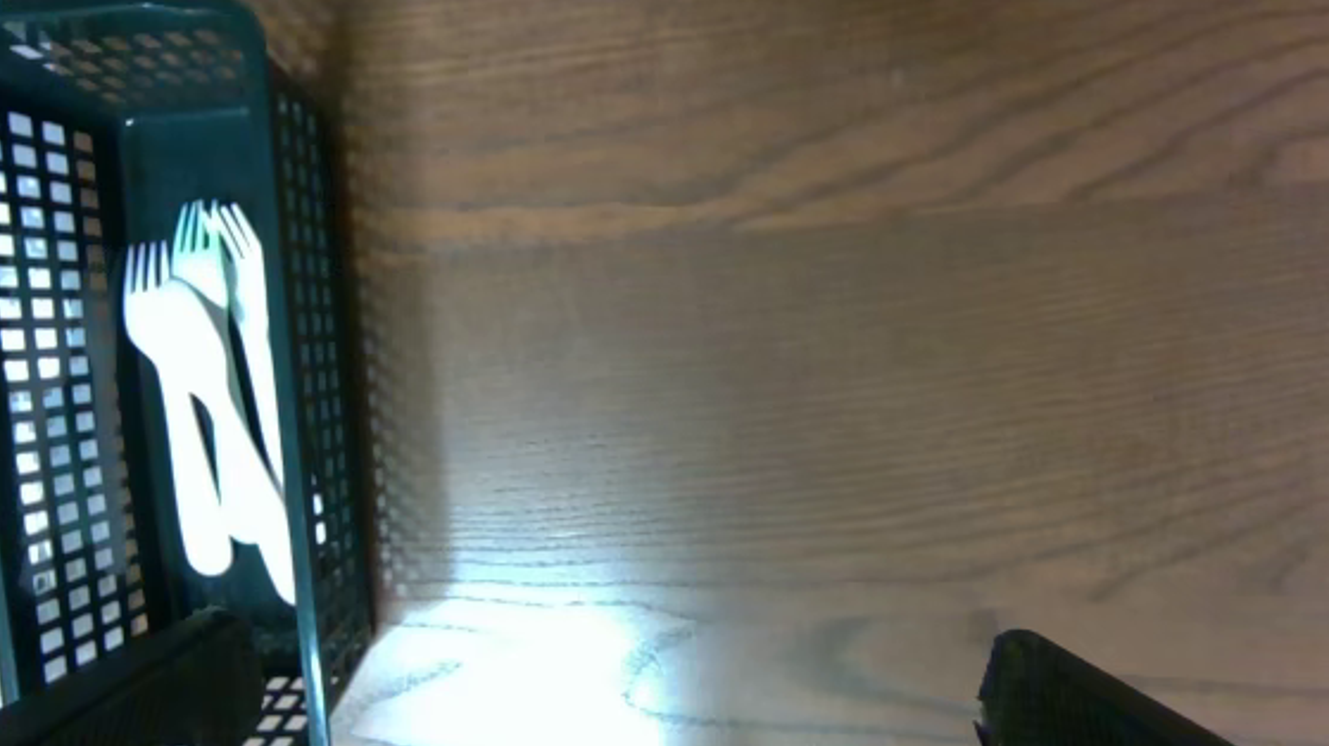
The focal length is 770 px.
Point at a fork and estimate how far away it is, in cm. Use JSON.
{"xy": [205, 542], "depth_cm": 36.3}
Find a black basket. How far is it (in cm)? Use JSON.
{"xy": [115, 108], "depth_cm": 33.7}
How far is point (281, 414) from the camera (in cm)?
28.0
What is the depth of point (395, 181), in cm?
35.1
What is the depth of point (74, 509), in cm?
32.3
